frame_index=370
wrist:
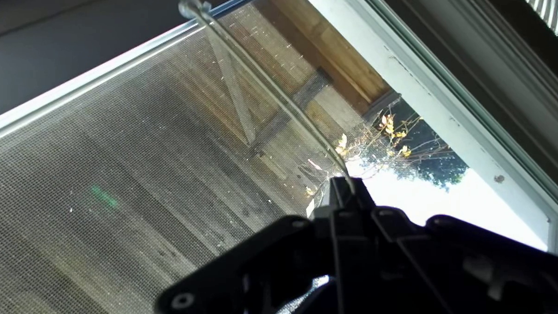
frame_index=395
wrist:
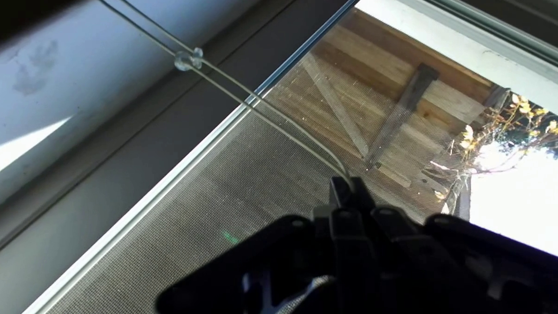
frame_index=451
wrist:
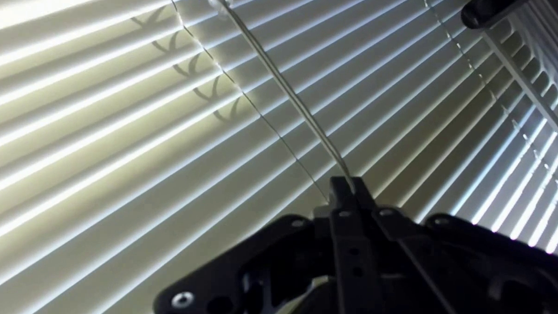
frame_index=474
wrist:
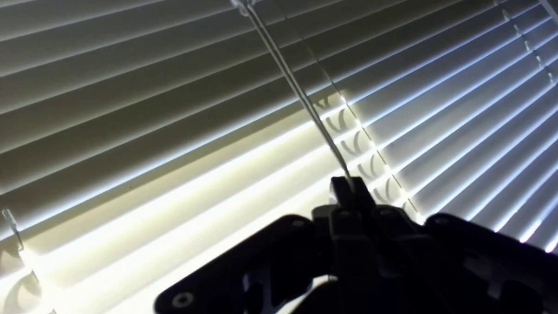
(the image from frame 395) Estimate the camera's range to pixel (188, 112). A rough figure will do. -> Around 0.27m
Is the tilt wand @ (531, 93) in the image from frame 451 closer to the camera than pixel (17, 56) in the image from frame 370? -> No
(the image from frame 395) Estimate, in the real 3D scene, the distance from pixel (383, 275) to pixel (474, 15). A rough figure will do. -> Around 0.37m
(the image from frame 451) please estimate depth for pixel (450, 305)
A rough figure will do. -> Around 0.07m
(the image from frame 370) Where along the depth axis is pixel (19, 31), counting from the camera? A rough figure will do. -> Around 0.20m
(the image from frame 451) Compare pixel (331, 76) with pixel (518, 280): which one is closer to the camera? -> Pixel (518, 280)
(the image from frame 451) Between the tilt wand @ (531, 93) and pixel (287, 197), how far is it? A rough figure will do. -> Around 0.34m
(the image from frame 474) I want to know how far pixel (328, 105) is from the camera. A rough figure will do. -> Around 0.26m
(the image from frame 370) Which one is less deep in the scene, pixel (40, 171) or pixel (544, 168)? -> Pixel (40, 171)
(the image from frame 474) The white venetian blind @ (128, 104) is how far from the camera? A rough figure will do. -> Around 0.21m
